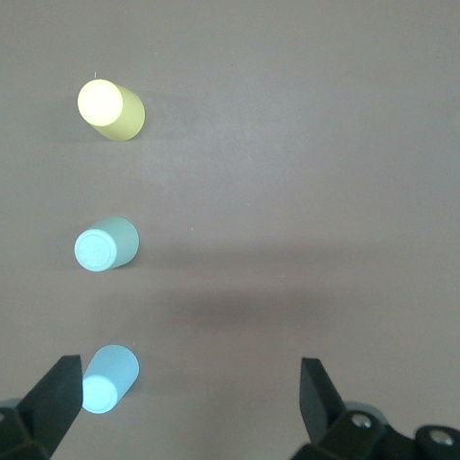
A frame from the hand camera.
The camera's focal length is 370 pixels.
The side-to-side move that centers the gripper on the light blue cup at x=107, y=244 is 131 mm to the left.
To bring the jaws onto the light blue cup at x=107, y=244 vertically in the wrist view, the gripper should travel 6 mm up.
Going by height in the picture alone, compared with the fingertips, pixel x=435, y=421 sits lower.
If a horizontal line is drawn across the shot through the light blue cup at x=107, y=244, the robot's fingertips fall below it.
